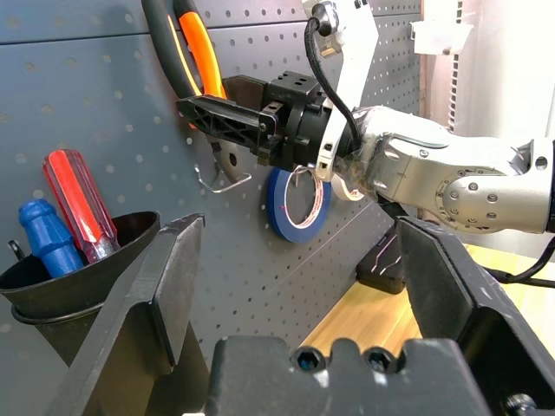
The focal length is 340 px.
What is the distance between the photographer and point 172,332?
0.302 feet

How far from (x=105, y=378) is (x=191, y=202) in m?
0.253

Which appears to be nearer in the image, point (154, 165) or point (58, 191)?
point (58, 191)

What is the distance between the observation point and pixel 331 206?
0.490 metres

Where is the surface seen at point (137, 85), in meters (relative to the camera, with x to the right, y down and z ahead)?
(-0.105, -0.093, 0.258)

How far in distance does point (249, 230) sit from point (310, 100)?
6.85 inches

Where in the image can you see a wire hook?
(226, 179)

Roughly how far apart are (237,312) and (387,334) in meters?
0.238

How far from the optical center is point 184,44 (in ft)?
0.891

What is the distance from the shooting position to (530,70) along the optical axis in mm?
696

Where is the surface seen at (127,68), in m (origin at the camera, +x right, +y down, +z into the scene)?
(-0.109, -0.104, 0.251)

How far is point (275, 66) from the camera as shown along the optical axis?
0.361 m

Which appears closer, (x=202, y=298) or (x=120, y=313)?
(x=120, y=313)

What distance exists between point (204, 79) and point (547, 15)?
730 millimetres

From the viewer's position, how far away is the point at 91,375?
0.206 feet

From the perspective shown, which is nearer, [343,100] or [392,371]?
[392,371]

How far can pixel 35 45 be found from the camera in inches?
8.19

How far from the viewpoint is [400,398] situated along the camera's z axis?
0.054m
